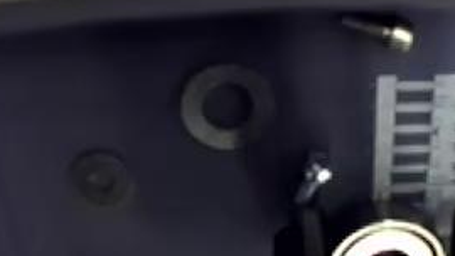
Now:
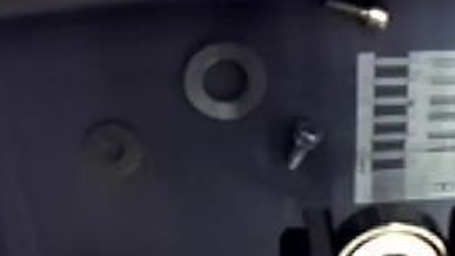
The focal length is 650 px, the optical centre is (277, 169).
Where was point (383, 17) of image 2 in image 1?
[407, 37]
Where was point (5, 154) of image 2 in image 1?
out of view
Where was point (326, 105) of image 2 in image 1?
[340, 133]
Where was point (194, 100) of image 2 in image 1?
[192, 128]
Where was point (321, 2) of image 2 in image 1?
[338, 20]
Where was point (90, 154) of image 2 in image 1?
[78, 185]
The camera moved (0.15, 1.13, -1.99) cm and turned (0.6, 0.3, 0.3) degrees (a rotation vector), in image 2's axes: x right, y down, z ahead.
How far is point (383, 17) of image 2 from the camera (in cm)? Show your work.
Match in image 1: (407, 37)
Lens distortion: too large to triangulate
Estimated depth ≈ 17.0 cm
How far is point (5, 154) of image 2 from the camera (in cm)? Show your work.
Match in image 1: out of view, so can't triangulate
Estimated depth ≈ 18.8 cm
